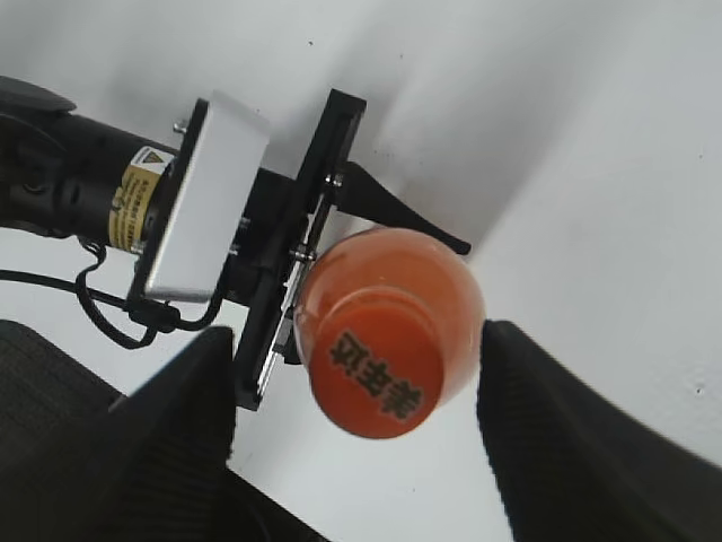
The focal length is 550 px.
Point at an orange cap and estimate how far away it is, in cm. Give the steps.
Position in the image: (377, 361)
Opposite edges: (357, 292), (393, 436)
Size in the image = √((393 - 357)² + (436 - 292)²) = 148 px
Physical size ≈ 3.1 cm
Depth = focal length · physical size / size in the image = 550 · 3.1 / 148 = 11.5 cm
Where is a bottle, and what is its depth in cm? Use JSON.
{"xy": [389, 316], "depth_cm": 11.7}
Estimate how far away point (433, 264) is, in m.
0.16
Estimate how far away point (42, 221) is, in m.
0.26
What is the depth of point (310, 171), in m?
0.26
